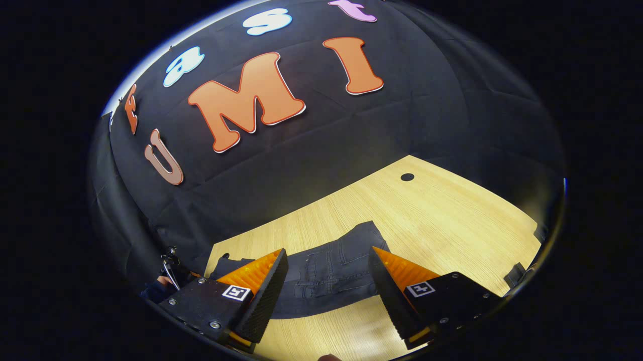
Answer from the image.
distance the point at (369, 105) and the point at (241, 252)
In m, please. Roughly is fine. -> 0.81
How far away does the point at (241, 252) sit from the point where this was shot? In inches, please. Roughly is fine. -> 21
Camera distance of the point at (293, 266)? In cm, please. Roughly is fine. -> 39
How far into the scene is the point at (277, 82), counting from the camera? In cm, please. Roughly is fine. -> 38
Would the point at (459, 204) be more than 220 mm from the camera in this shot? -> Yes
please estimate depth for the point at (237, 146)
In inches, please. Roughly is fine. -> 19
